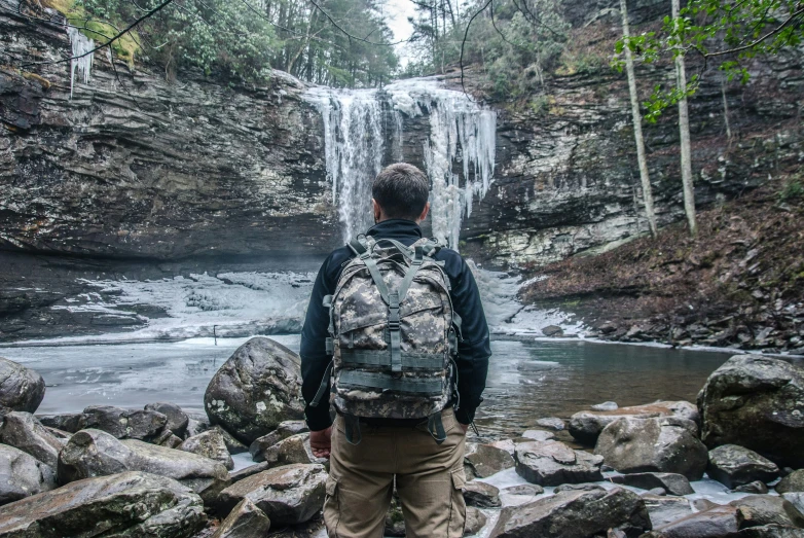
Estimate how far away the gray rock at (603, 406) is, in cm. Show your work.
Edge pixels: (591, 407), (617, 405)
Physical size ≈ 30.2 cm
Apparent size = sqrt((617 - 591)^2 + (407 - 405)^2) = 26 px
Focal length ≈ 490 px
Distance = focal length * physical size / apparent size = 490 * 30.2 / 26 = 569.2 cm
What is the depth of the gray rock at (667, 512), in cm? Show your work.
Edge pixels: (647, 511), (693, 511)
Physical size ≈ 26.5 cm
Apparent size = 693 - 647 = 46 px
Distance = focal length * physical size / apparent size = 490 * 26.5 / 46 = 282.3 cm
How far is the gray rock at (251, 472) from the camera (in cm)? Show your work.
Edge pixels: (230, 478), (268, 463)
Physical size ≈ 28.0 cm
Apparent size = sqrt((268 - 230)^2 + (478 - 463)^2) = 41 px
Distance = focal length * physical size / apparent size = 490 * 28.0 / 41 = 334.6 cm
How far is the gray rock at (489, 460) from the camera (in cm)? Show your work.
Edge pixels: (464, 460), (514, 461)
Physical size ≈ 38.2 cm
Apparent size = sqrt((514 - 464)^2 + (461 - 460)^2) = 50 px
Distance = focal length * physical size / apparent size = 490 * 38.2 / 50 = 374.4 cm
